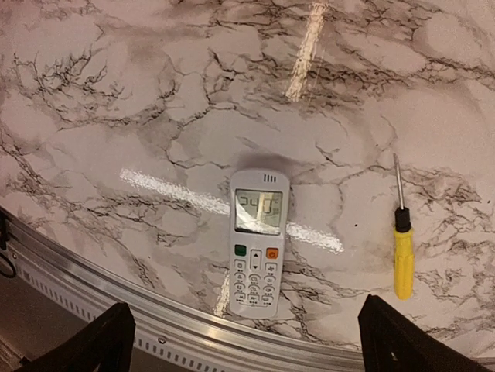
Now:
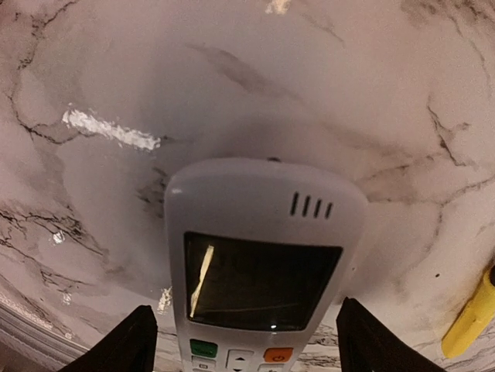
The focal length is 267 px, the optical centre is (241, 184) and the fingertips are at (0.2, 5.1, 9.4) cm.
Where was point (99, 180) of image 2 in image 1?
[202, 182]
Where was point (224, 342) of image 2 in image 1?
[249, 244]
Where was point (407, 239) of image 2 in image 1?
[327, 202]
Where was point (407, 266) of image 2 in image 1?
[333, 218]
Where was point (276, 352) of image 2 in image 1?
[270, 250]
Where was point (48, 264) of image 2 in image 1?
[164, 228]
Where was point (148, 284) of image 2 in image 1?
[217, 230]
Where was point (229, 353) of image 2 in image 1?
[251, 252]
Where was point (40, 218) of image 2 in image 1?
[169, 201]
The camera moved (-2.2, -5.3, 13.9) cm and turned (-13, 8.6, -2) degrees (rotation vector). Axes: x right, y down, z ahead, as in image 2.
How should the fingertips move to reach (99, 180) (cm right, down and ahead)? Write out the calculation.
Match in image 1: (202, 182)
Lens distortion: noticeable, but triangulation still works here
Corrected for the turn = (202, 182) rotated by (13, -8.6, 2) degrees = (159, 117)
Disparity in y = 117 − 180 = -63 px
Pixels from centre = 117 − 184 = -67 px
Depth = (focal length × move down − pixels from centre × move ahead) / disparity = (267 × (-5.3) − (-67) × 13.9) / (-63) = (-1415.1 − (-931.3)) / (-63) = -483.8 / (-63) = 7.7 cm
Right of the camera ≈ -4.6 cm
Down from the camera ≈ -0.1 cm
From the fingertips = (right, down, depth) − fingertips = (-4.6, -0.1, 7.7) − (0.2, 5.1, 9.4) = (-4.8, -5.2, -1.7) cm
Would the fingertips close on that exact spot? no
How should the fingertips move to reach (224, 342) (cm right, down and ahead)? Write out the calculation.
Match in image 1: (249, 244)
Lens distortion: too large to triangulate
Estimated depth ≈ 7.7 cm
Right of the camera ≈ -0.6 cm
Down from the camera ≈ 5.2 cm
From the fingertips = (right, down, depth) − fingertips = (-0.6, 5.2, 7.7) − (0.2, 5.1, 9.4) = (-0.8, 0.1, -1.7) cm
Would the fingertips close on that exact spot? yes
